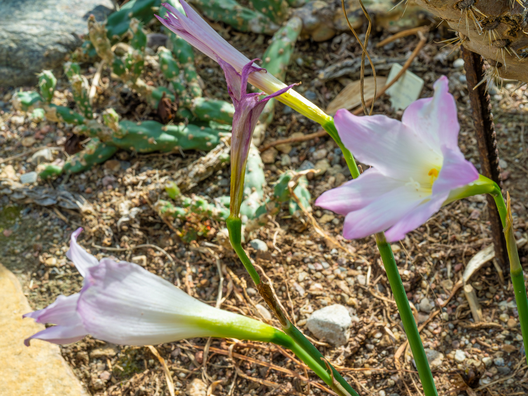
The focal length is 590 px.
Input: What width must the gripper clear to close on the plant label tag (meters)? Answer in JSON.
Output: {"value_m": 0.043}
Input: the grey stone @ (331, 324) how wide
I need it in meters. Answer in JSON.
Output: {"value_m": 0.040}
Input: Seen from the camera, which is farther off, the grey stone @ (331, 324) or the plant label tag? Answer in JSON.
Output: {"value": "plant label tag"}
